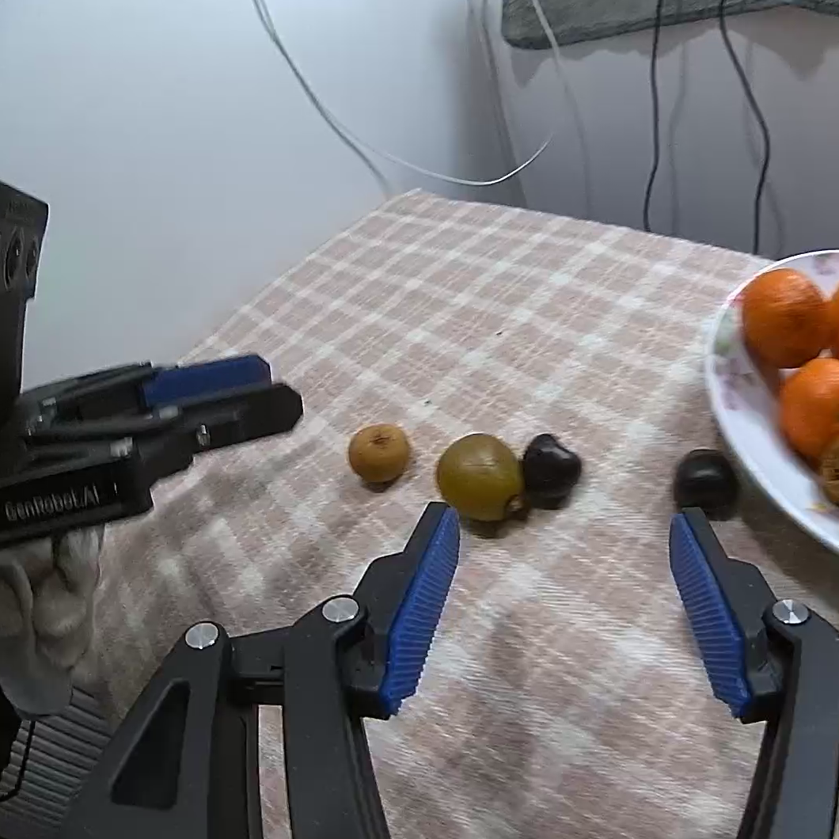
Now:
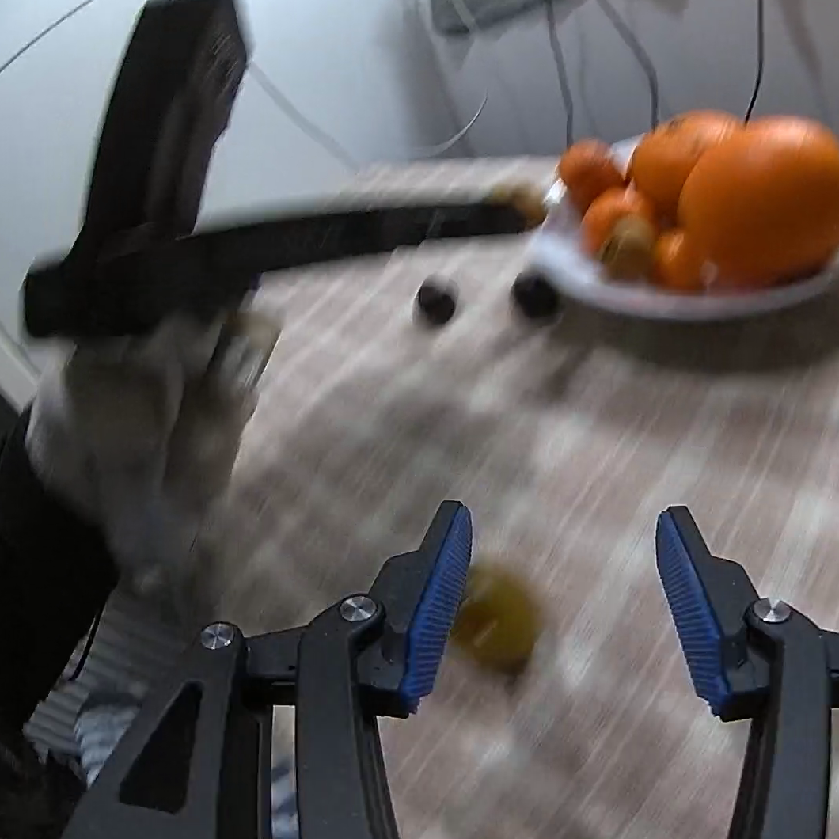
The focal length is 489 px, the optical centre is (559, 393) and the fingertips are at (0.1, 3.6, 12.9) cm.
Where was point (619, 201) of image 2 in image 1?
[838, 381]
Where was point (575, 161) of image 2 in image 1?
[775, 305]
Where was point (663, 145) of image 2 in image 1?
out of view
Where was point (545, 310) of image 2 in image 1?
[715, 498]
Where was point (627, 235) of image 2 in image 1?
out of view
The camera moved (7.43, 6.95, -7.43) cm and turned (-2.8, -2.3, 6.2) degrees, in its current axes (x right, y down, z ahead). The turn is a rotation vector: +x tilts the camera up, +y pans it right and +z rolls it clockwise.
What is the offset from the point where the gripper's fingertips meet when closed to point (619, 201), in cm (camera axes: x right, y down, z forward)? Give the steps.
Match in image 1: (838, 381)
Lens distortion: too large to triangulate
Estimated depth: about 21.8 cm
Right of the camera: about 2.8 cm
Down from the camera: about -9.1 cm
From the fingertips = (right, down, depth) - fingertips = (2.8, -9.1, 21.8) - (0.1, 3.6, 12.9) = (2.7, -12.7, 8.9) cm
Would closing now pinch that exact spot? no
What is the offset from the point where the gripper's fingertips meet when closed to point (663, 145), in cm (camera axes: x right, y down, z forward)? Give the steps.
Match in image 1: out of view, so can't triangulate
Estimated depth: about 21.1 cm
Right of the camera: about 5.0 cm
Down from the camera: about -12.0 cm
From the fingertips = (right, down, depth) - fingertips = (5.0, -12.0, 21.1) - (0.1, 3.6, 12.9) = (4.9, -15.6, 8.2) cm
Would closing now pinch that exact spot? no
